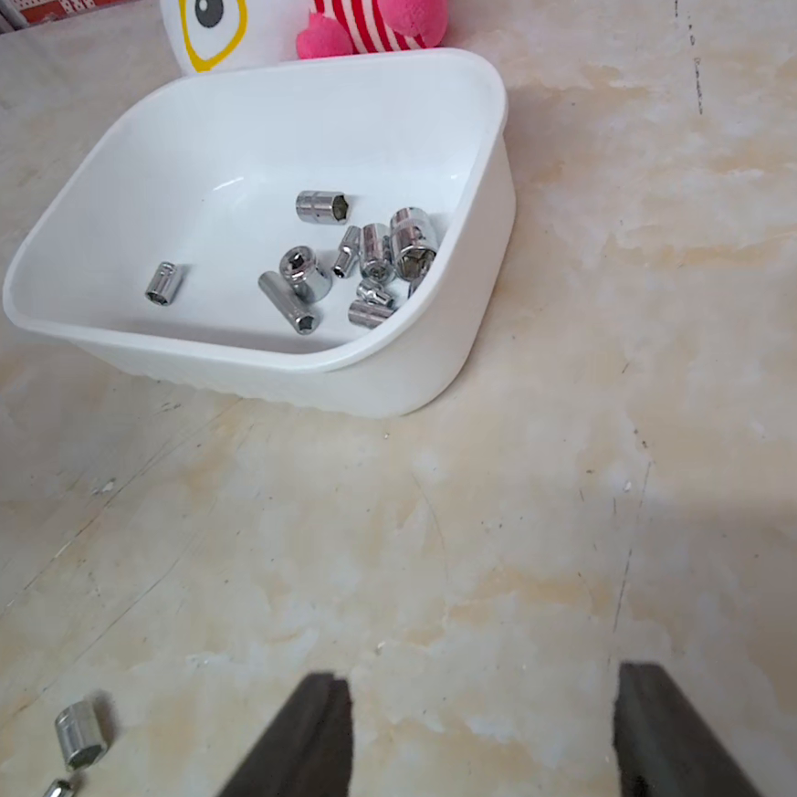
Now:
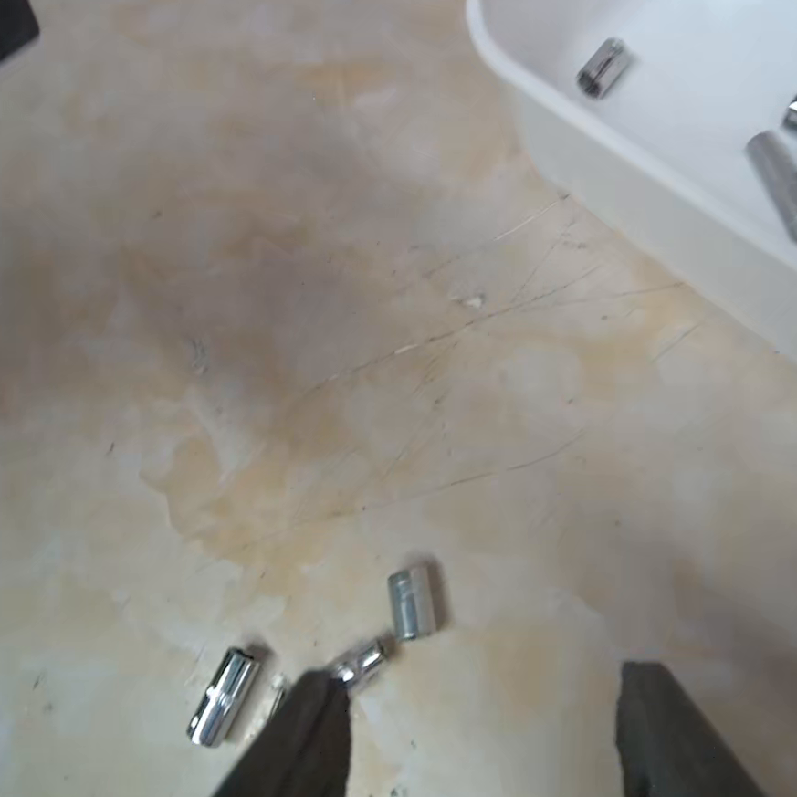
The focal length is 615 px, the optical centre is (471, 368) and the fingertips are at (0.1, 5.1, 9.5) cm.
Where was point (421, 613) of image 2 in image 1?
[82, 737]
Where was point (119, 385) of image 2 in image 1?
out of view
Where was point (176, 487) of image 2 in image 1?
out of view
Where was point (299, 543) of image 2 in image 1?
out of view
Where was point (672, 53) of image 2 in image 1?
[211, 252]
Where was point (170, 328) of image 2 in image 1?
out of view
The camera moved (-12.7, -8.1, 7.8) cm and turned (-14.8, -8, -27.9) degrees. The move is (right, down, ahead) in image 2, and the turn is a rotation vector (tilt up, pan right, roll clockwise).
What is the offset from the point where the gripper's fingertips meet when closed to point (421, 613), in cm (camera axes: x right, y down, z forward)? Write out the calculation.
In image 1: (82, 737)
Lens distortion: small
With the camera's turn undone = (82, 737) rotated by (14.8, 8, 27.9) degrees = (142, 366)
Parallax in x = 142 - 421 = -279 px
Pixels from centre = 142 - 471 = -329 px
Depth = (focal length · move right - pixels from centre · move ahead) / parallax = (615 · (-12.7) - (-329) · 7.8) / (-279) = (-7810.5 - (-2566.2)) / (-279) = -5244.3 / (-279) = 18.8 cm
Right of the camera ≈ -1.6 cm
Down from the camera ≈ 7.0 cm
Offset = (right, down, depth) - fingertips = (-1.6, 7.0, 18.8) - (0.1, 5.1, 9.5) = (-1.7, 1.9, 9.3) cm
Between the fingers? no
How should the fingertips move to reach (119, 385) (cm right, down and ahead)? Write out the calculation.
In image 1: out of view, so can't triangulate
Depth by eye ≈ 26.2 cm
Right of the camera = (x - centre x) · depth / focal length = (119 - 471) · 26.2 / 615 = -15.0 cm
Down from the camera = (y - centre y) · depth / focal length = (385 - 368) · 26.2 / 615 = 0.7 cm
Offset = (right, down, depth) - fingertips = (-15.0, 0.7, 26.2) - (0.1, 5.1, 9.5) = (-15.1, -4.4, 16.7) cm
Between the fingers? no
